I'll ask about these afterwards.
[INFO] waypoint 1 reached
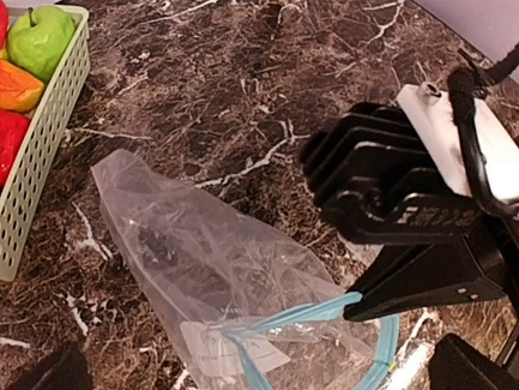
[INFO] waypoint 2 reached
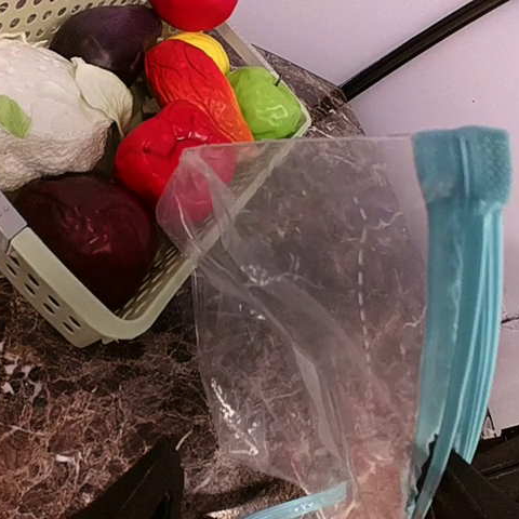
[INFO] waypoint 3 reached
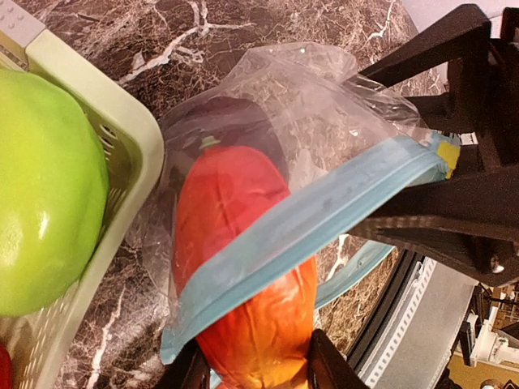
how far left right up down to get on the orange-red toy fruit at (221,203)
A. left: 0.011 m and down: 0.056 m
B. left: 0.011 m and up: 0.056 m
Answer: B
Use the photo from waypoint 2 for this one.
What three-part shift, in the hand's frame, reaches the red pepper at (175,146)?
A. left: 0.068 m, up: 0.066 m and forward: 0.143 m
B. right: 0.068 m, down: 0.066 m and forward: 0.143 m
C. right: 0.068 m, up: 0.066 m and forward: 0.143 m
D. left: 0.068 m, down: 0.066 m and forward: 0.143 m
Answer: A
